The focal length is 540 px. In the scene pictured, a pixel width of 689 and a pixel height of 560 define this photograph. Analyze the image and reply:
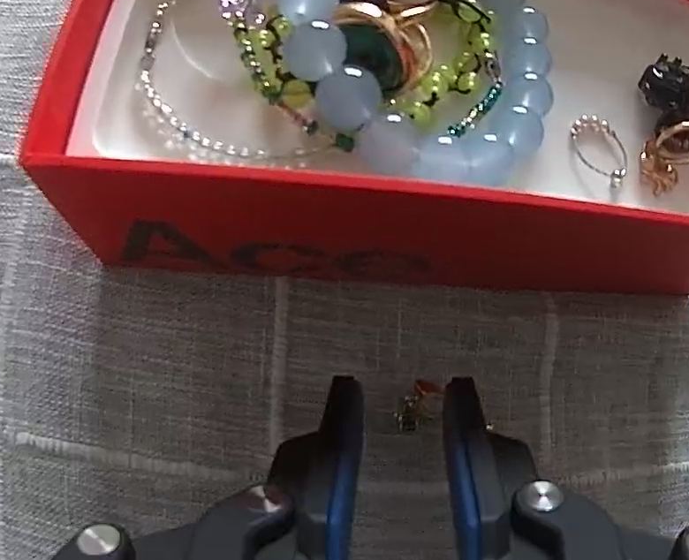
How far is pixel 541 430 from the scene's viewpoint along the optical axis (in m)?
0.14

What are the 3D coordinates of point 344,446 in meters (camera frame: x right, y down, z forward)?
(0.000, 0.031, 0.097)

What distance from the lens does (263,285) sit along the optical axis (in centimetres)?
13.4

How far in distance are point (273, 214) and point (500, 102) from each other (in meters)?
0.06

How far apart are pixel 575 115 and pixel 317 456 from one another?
9.8 centimetres

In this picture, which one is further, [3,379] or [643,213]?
[3,379]

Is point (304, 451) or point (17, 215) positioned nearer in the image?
point (304, 451)

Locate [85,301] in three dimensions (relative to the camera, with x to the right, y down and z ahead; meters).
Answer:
(-0.064, 0.006, 0.124)

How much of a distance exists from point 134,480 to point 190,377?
0.095ft

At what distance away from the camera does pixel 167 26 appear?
4.18 inches

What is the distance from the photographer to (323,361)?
13.1 cm

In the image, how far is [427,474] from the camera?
128mm

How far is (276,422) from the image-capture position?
12.6 cm

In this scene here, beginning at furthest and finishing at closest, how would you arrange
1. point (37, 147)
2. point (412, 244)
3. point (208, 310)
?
point (208, 310) > point (412, 244) > point (37, 147)

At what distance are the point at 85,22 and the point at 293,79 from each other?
1.75 inches

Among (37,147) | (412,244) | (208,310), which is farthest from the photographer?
(208,310)

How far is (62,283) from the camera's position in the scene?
124mm

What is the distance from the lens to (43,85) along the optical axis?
80 mm

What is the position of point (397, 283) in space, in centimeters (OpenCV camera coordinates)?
(1.4, 0.1, 13.8)

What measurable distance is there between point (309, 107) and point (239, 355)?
0.198ft

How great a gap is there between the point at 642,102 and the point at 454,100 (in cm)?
5.7

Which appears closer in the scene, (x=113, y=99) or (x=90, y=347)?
(x=113, y=99)

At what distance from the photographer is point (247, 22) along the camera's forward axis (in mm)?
106
